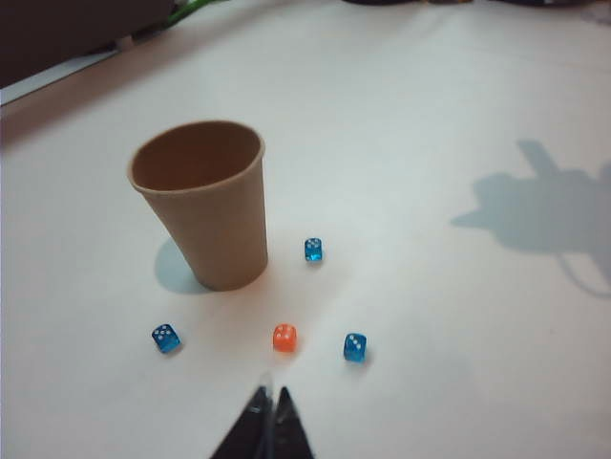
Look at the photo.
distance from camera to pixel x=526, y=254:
29 cm
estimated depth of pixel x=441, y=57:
53 cm
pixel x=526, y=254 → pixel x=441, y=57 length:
33 cm
